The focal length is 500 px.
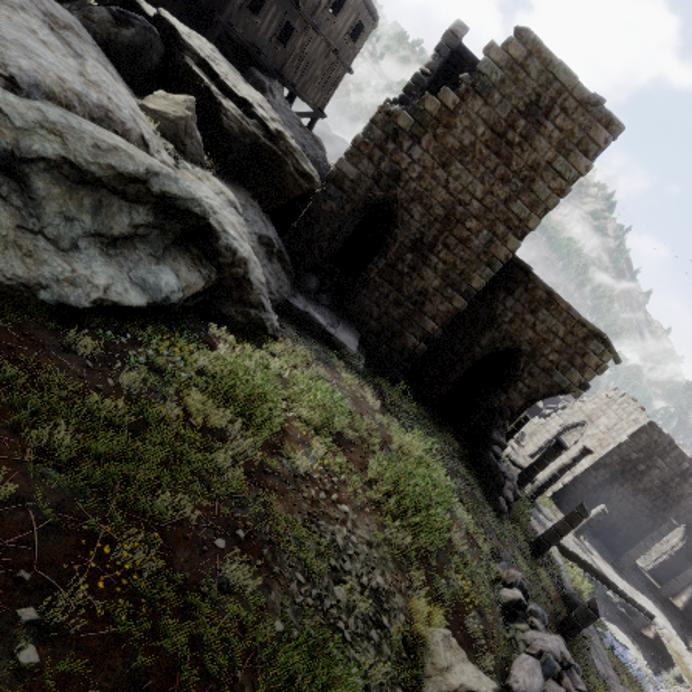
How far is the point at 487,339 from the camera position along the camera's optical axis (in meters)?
18.1

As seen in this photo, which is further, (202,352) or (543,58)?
(543,58)

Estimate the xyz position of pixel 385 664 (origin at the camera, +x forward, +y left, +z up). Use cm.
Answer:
(569, -49, -387)

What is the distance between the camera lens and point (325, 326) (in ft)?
49.0

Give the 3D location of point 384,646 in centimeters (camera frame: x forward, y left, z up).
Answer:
(623, -51, -398)

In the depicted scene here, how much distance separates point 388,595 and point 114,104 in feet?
31.8

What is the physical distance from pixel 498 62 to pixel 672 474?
23.8m

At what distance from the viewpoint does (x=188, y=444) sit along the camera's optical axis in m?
6.05

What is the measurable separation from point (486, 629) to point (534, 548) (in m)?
8.80

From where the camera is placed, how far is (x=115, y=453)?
5043mm

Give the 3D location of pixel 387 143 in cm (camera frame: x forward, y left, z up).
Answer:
(1554, -130, 605)

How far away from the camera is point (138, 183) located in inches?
325

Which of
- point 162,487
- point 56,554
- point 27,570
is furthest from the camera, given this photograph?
point 162,487

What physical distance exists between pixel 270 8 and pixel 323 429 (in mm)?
22264

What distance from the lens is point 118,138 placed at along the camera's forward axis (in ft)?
27.7

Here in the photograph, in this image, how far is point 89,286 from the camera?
7.11 metres

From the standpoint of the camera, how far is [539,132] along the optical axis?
15.0m

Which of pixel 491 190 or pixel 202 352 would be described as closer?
pixel 202 352

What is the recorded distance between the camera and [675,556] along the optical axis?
28218mm

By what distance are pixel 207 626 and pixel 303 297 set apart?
1265 cm

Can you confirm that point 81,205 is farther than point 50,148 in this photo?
Yes

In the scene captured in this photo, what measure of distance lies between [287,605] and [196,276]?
6.82 m

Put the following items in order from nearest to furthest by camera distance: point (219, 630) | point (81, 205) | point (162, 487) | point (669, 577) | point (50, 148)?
1. point (219, 630)
2. point (162, 487)
3. point (50, 148)
4. point (81, 205)
5. point (669, 577)
